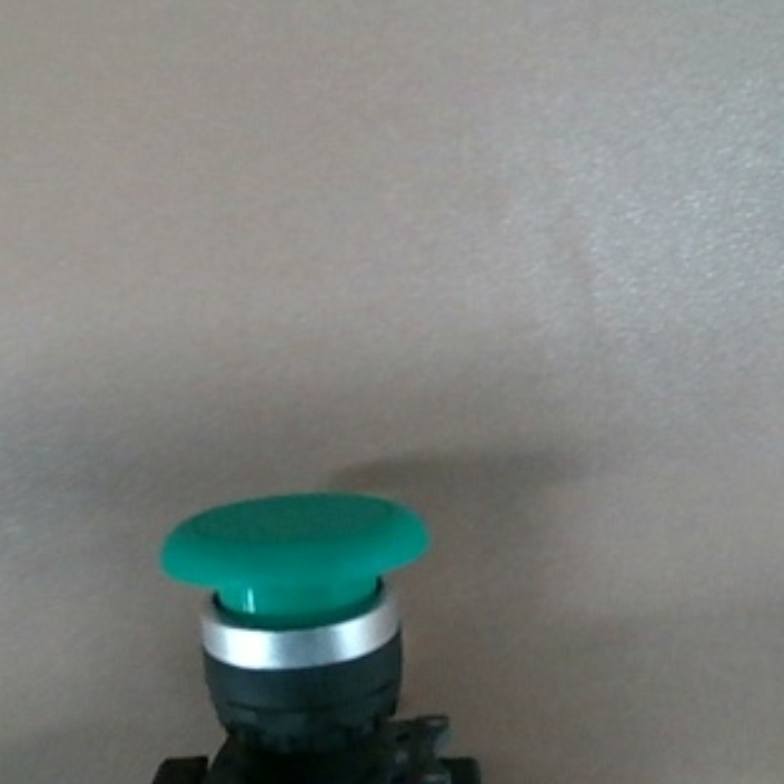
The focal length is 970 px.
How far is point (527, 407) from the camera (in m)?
0.17
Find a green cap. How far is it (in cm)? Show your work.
Location: (289, 559)
Endpoints: (161, 561), (414, 561)
Span in pixels = 414 - 161 = 253 px
Actual span: about 3.7 cm
Depth = focal length * actual span / span in pixels = 970 * 3.7 / 253 = 14.2 cm
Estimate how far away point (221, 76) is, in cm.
16.6
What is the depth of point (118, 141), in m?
0.17
